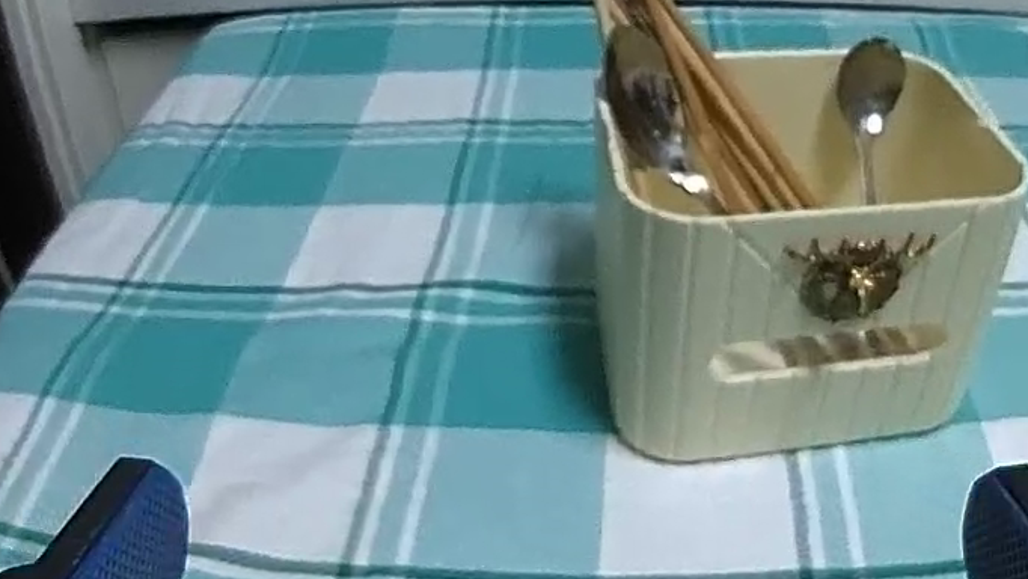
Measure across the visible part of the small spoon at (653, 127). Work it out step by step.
Physical span ≈ 6.9 cm
Endpoints: (617, 26), (674, 184)
Apparent span = √((674 − 617)² + (184 − 26)²) = 168 px
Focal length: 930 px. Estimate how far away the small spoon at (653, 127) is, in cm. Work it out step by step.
Depth = focal length × physical span / apparent span = 930 × 6.9 / 168 = 38.2 cm
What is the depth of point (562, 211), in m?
0.525
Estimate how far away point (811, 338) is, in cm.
34.0
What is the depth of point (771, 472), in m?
0.368
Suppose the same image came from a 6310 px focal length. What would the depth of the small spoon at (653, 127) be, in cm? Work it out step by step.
Depth = focal length × physical span / apparent span = 6310 × 6.9 / 168 = 259.2 cm
